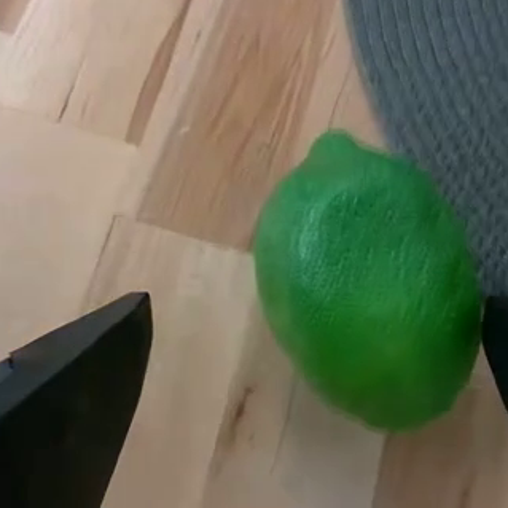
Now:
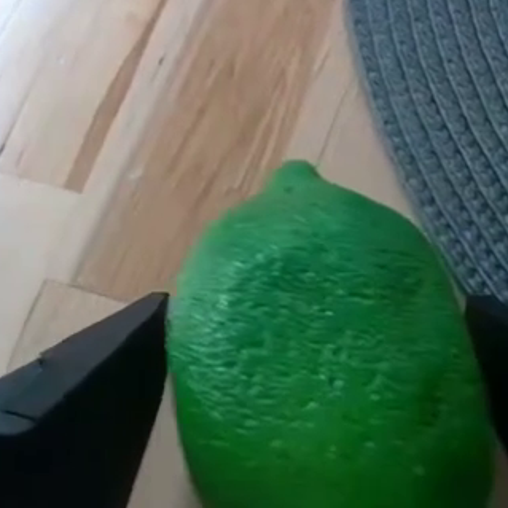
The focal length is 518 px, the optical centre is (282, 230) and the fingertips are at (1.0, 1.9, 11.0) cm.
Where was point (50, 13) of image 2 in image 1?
out of view
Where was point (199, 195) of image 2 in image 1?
[238, 147]
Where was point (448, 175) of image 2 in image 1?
[425, 143]
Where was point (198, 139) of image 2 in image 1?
[234, 101]
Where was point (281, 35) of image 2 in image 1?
[296, 18]
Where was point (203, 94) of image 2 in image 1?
[235, 65]
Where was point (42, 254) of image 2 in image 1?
[109, 194]
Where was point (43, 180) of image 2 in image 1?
[106, 133]
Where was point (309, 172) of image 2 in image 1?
[348, 142]
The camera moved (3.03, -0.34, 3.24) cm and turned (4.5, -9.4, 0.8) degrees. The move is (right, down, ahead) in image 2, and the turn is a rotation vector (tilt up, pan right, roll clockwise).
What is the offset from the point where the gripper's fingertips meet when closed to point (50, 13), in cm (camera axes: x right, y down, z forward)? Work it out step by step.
Same point in image 1: out of view, so can't triangulate
Estimated depth ≈ 13.4 cm
Right of the camera = (x - centre x) * depth / focal length = (50 - 282) * 13.4 / 518 = -6.0 cm
Down from the camera = (y - centre y) * depth / focal length = (13 - 230) * 13.4 / 518 = -5.6 cm
From the fingertips = (right, down, depth) - fingertips = (-6.0, -5.6, 13.4) - (1.0, 1.9, 11.0) = (-7.0, -7.5, 2.4) cm
Between the fingers? no
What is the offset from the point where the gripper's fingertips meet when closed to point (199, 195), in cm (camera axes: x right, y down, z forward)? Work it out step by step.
Same point in image 1: (238, 147)
Lens distortion: small
Without the rotation = (238, 147) rotated by (-4.5, 9.4, -0.8) degrees = (322, 188)
Disparity in x = 322 - 199 = 123 px
Pixels from centre = 322 - 282 = 40 px
Depth = (focal length * move right - pixels from centre * move ahead) / disparity = (518 * 3.03 - 40 * 3.24) / 123 = (1569.54 - 129.6) / 123 = 1439.94 / 123 = 11.7 cm
Right of the camera = (x - centre x) * depth / focal length = (199 - 282) * 11.7 / 518 = -1.9 cm
Down from the camera = (y - centre y) * depth / focal length = (195 - 230) * 11.7 / 518 = -0.8 cm
From the fingertips = (right, down, depth) - fingertips = (-1.9, -0.8, 11.7) - (1.0, 1.9, 11.0) = (-2.9, -2.7, 0.7) cm
Between the fingers? no
